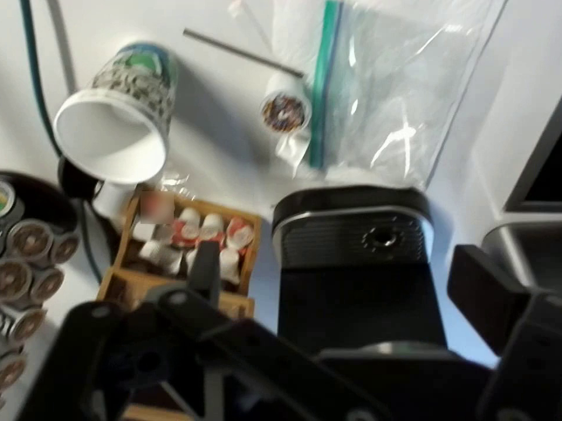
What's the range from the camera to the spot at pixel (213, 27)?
Close to 378 mm.
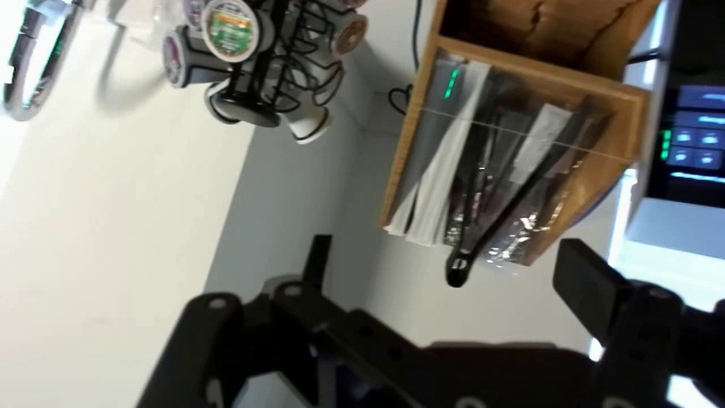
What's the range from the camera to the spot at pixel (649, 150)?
Close to 378 mm.
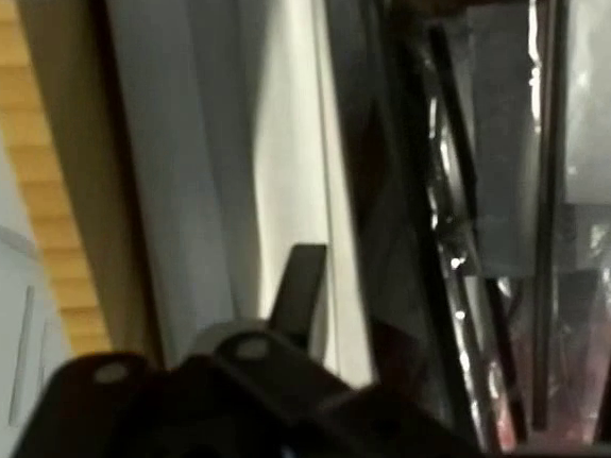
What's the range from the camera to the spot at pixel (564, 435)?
Close to 195 mm.
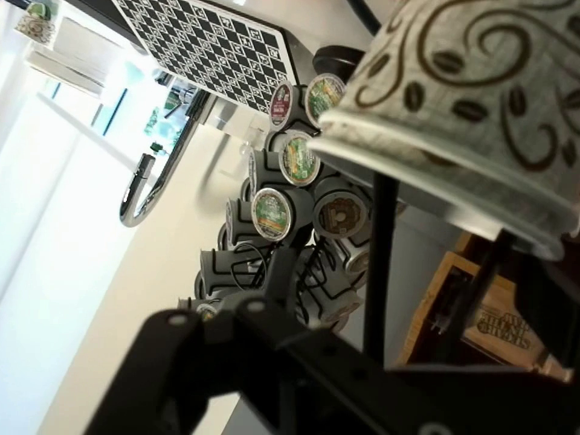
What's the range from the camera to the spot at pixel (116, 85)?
Close to 1521 mm.
